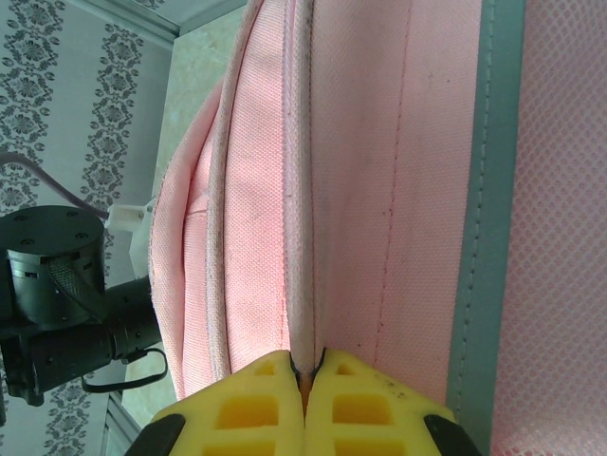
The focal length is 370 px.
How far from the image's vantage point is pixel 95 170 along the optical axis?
0.68 m

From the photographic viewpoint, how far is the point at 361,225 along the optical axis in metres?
0.11

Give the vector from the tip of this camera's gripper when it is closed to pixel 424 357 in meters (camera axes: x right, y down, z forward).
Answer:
(0.031, -0.003, 0.003)

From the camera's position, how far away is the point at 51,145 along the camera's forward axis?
62.9cm

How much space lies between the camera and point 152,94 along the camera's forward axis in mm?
737

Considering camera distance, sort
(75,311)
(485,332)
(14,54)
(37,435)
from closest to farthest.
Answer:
(485,332)
(75,311)
(14,54)
(37,435)

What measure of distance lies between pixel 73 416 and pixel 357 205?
83.8 cm

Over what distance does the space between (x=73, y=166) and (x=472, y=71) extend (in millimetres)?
720

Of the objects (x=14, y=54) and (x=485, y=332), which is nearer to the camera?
(x=485, y=332)

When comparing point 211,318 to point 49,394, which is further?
point 49,394

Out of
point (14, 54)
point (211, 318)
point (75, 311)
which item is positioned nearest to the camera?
point (211, 318)

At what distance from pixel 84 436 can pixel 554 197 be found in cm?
90.4

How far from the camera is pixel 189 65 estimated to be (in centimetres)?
64.7

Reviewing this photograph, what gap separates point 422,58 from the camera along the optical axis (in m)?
0.11

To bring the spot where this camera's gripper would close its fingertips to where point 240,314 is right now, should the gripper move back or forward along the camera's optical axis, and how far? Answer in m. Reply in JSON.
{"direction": "forward", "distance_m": 0.026}

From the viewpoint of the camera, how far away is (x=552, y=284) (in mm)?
89

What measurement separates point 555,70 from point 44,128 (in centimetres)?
73.6

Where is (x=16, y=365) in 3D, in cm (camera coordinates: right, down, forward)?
(-18.5, 8.5, 23.7)

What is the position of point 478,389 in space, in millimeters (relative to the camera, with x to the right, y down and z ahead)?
(43, 39, 91)

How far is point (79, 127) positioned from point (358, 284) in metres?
0.72

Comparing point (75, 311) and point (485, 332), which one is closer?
point (485, 332)

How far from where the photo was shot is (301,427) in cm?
6.0

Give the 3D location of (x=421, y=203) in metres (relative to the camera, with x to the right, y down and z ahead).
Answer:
(0.033, -0.008, 0.105)

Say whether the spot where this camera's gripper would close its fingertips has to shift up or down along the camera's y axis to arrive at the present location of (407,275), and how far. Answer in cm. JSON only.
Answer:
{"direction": "up", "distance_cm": 2.3}

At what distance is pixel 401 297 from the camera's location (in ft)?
0.34

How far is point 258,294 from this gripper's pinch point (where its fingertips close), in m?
0.03

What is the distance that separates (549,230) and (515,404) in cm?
4.3
